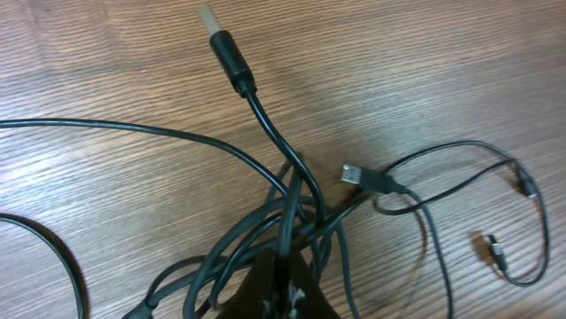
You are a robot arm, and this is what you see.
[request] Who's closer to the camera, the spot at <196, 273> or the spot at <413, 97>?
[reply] the spot at <196, 273>
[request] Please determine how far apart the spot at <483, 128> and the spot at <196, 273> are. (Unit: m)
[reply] 0.255 m
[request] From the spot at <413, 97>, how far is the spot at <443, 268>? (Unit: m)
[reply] 0.145 m
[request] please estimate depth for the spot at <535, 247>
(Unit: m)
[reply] 0.268 m
